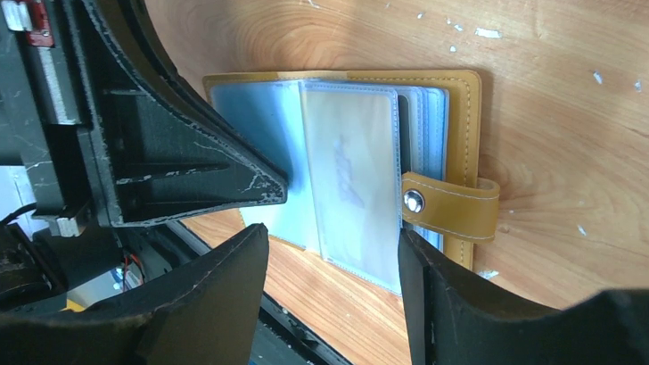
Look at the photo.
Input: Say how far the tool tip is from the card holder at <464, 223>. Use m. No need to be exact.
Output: 0.05m
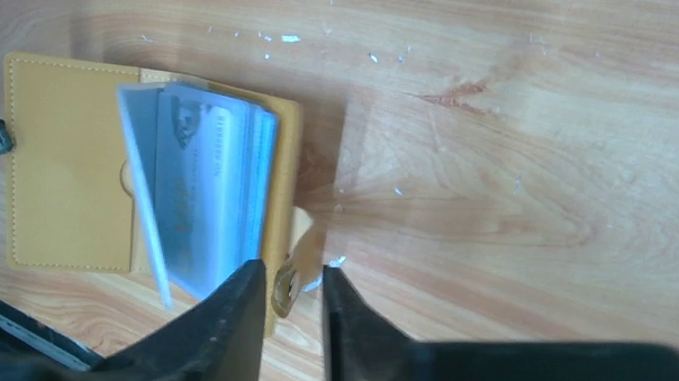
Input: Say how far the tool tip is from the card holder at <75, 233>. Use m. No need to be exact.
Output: 0.13m
